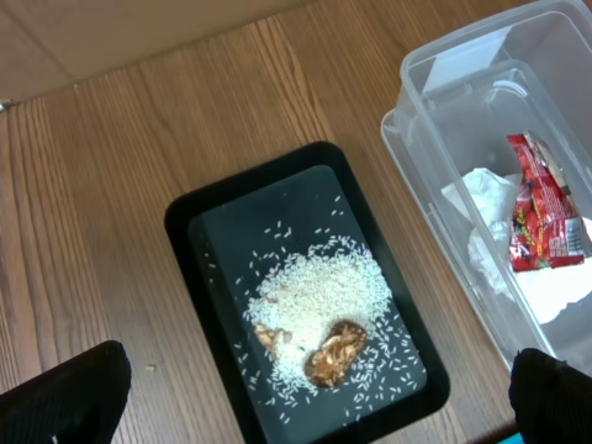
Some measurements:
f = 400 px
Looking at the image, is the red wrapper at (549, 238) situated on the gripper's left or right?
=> right
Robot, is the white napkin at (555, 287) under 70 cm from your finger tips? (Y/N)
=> Y
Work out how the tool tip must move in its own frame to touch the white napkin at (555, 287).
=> right 22.6 cm; down 15.3 cm; forward 24.8 cm
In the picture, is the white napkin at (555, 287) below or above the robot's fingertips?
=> above
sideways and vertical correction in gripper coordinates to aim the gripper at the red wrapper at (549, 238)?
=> right 20.3 cm; down 9.7 cm
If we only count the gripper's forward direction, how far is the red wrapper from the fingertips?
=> about 24.4 cm
